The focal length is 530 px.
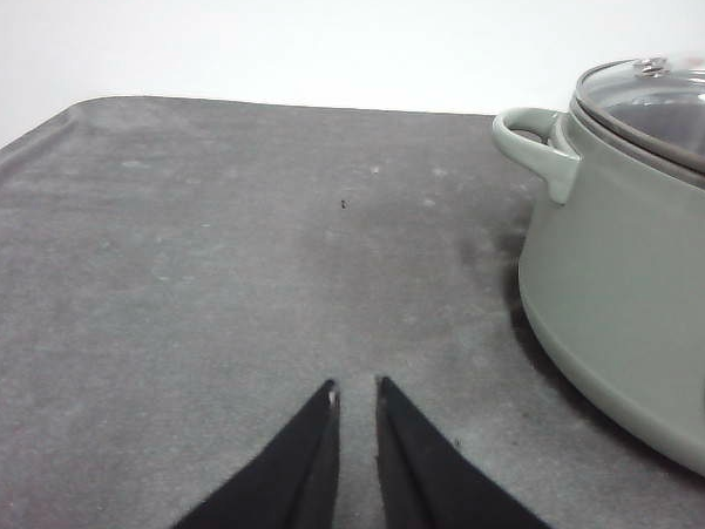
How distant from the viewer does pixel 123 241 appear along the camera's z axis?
0.407 meters

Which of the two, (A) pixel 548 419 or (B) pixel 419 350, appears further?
(B) pixel 419 350

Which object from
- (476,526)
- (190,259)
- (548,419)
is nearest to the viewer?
(476,526)

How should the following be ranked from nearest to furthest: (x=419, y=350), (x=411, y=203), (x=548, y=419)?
(x=548, y=419) → (x=419, y=350) → (x=411, y=203)

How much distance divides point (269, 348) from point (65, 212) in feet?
0.796

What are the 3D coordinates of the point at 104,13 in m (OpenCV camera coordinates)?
(-0.300, -0.305, 0.658)

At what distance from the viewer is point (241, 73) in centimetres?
69.7

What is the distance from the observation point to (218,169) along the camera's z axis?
531mm

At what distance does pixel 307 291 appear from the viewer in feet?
1.185

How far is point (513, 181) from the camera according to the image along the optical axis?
531 mm

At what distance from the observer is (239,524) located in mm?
75

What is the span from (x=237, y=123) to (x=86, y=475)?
49.1 centimetres

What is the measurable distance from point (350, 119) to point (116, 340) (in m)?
0.460

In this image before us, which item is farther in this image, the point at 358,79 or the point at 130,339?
the point at 358,79

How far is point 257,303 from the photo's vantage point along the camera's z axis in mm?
348

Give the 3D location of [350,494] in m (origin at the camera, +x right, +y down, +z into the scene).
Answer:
(-0.001, 0.100, 0.233)

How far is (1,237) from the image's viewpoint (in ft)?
1.324

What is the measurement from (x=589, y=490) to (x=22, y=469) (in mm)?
252

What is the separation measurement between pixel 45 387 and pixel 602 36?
0.712 m

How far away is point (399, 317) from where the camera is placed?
340 mm

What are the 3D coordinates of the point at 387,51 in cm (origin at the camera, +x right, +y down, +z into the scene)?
(4.5, -27.3, 68.3)

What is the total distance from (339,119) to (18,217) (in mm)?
386

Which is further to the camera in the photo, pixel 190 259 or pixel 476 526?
pixel 190 259
